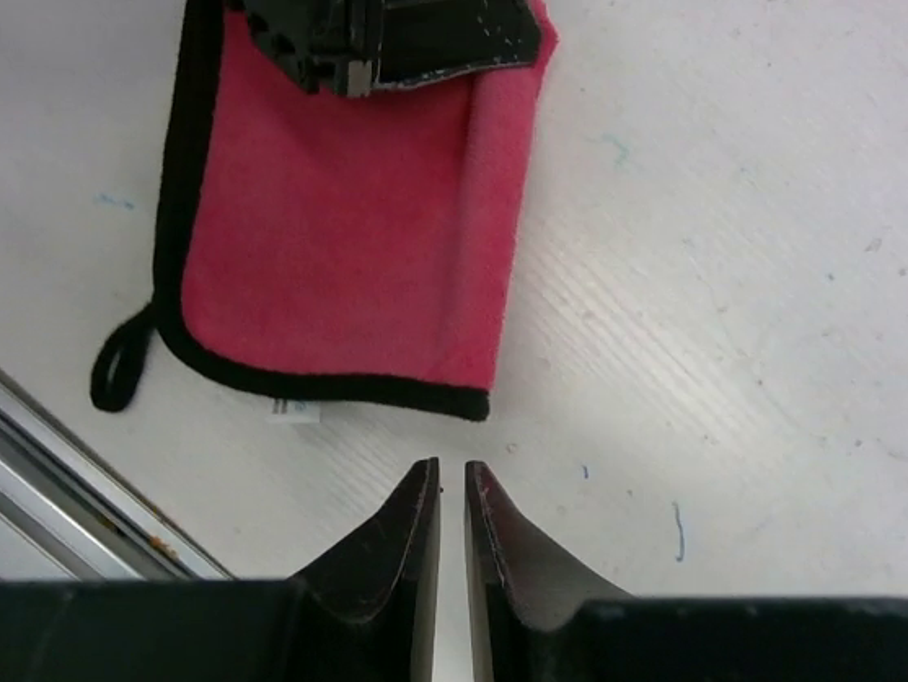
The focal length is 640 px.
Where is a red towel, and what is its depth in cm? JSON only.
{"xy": [343, 273], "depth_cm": 23.9}
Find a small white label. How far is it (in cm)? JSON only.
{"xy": [289, 411], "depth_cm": 25.4}
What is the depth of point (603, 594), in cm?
7.8
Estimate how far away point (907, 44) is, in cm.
23.9
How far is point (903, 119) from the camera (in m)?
0.24
